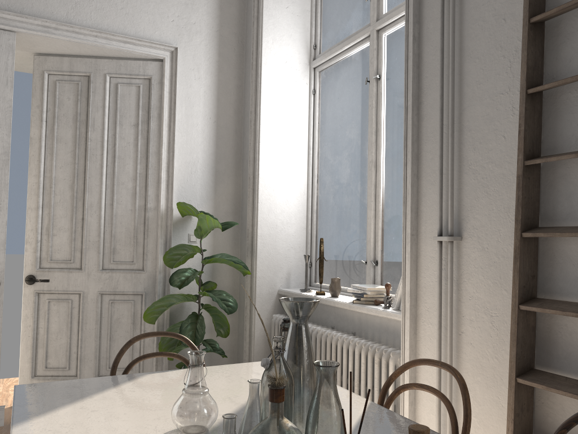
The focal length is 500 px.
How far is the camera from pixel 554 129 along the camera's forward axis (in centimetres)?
180

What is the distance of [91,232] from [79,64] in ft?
4.53

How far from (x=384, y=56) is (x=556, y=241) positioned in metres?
2.15

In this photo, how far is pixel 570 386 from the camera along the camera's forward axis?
5.37ft

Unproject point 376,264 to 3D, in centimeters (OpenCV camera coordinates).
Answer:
(60, 30, 347)

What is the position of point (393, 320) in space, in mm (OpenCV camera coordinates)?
(615, 583, 2957)

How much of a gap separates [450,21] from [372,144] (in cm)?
135

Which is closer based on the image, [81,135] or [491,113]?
[491,113]

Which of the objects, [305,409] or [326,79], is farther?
[326,79]

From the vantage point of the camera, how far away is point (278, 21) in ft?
13.9

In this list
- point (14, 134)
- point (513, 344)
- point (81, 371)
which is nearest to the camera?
point (513, 344)

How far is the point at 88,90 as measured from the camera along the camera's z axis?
4.11 metres

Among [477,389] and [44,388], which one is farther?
[477,389]

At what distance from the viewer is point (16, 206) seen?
40008mm

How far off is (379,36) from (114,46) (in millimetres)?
2060

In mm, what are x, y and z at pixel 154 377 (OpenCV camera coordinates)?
(-530, 615, 1970)

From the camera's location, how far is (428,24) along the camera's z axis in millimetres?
2396

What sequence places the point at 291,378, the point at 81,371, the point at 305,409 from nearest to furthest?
the point at 291,378 < the point at 305,409 < the point at 81,371

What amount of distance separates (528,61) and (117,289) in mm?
3359

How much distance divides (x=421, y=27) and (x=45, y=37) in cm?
284

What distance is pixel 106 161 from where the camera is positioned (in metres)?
4.09

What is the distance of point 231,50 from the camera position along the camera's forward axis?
4.42 metres

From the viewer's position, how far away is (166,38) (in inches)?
163
